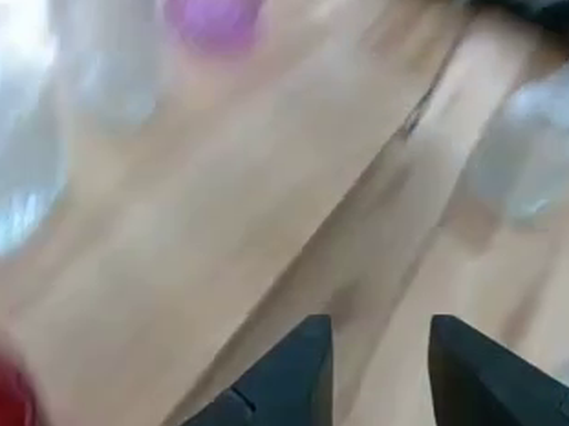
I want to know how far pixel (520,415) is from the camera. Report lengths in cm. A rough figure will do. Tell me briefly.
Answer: About 7 cm from the camera.
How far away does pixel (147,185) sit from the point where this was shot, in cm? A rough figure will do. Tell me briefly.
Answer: Around 35 cm.
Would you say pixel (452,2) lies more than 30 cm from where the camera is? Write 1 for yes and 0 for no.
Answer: 1
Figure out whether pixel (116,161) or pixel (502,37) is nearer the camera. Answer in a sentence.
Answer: Pixel (116,161) is closer to the camera.
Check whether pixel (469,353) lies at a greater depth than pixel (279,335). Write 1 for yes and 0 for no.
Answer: 0
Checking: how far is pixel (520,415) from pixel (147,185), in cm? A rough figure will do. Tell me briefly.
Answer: Roughly 30 cm.
